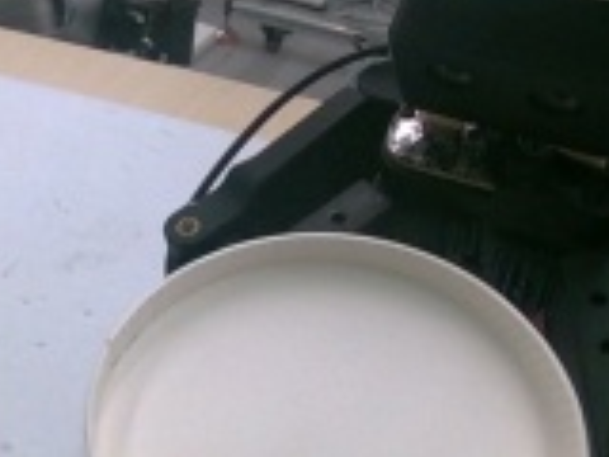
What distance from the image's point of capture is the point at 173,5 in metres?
1.90

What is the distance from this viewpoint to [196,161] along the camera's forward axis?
46.7 cm

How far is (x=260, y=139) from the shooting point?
1.683 feet

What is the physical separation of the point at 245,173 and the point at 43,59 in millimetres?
455

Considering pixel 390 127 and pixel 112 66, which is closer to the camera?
pixel 390 127

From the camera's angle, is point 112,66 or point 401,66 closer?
point 401,66

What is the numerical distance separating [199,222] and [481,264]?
0.06 m

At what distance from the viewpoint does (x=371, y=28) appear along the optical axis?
2.47m

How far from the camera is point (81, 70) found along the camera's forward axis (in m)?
0.57

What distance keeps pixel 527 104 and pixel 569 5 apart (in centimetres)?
1.9

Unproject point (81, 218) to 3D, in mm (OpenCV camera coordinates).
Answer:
(-109, -5, 398)

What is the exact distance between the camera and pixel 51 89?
50.9 centimetres

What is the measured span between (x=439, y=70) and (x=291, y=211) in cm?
4.3

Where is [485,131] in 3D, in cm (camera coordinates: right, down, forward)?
(3.5, -1.9, 16.9)

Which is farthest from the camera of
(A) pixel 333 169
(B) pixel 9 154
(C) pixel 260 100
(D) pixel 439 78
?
(C) pixel 260 100

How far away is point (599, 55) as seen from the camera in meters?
0.14

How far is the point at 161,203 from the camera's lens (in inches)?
16.71

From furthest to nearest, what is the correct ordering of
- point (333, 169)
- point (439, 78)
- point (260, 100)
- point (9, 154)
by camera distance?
point (260, 100) → point (9, 154) → point (333, 169) → point (439, 78)

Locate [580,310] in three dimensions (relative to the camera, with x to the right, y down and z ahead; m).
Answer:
(0.049, 0.015, 0.154)

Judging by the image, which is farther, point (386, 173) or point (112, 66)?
point (112, 66)

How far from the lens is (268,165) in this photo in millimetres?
173

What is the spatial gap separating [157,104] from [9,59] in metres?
0.12

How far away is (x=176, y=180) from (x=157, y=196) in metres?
0.02
